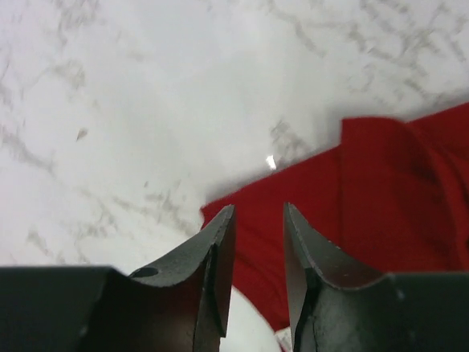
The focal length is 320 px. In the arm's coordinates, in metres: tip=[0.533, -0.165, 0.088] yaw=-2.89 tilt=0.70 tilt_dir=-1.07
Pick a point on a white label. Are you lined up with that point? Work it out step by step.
White label: pixel (283, 336)
Where the gripper would land if it went straight down: (277, 184)
Error right in the image ≈ 0.003 m
Error up in the image ≈ -0.121 m
Image right, in the arm's axes = (cos(yaw), sin(yaw)) = (cos(-2.89), sin(-2.89)) = (-0.969, -0.249)
Image up, in the arm's axes = (-sin(yaw), cos(yaw)) = (0.249, -0.969)
Move = error right × image right + error up × image up = 0.003 × (-0.969, -0.249) + (-0.121) × (0.249, -0.969) = (-0.033, 0.117) m
New position = tip + move = (0.533, -0.165) + (-0.033, 0.117) = (0.500, -0.048) m
Distance to move = √((-0.033)² + 0.117²) = 0.122 m
Lined up (within 0.02 m)? 0.122 ≥ 0.02, so no
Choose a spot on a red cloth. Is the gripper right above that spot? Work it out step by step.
Red cloth: pixel (413, 196)
Where the gripper would land if it went straight down: (277, 184)
Error right in the image ≈ 0.083 m
Error up in the image ≈ -0.005 m
Image right, in the arm's axes = (cos(yaw), sin(yaw)) = (cos(-2.89), sin(-2.89)) = (-0.969, -0.249)
Image up, in the arm's axes = (-sin(yaw), cos(yaw)) = (0.249, -0.969)
Move = error right × image right + error up × image up = 0.083 × (-0.969, -0.249) + (-0.005) × (0.249, -0.969) = (-0.082, -0.016) m
New position = tip + move = (0.533, -0.165) + (-0.082, -0.016) = (0.451, -0.181) m
Distance to move = √((-0.082)² + (-0.016)²) = 0.084 m
Lined up (within 0.02 m)? 0.084 ≥ 0.02, so no
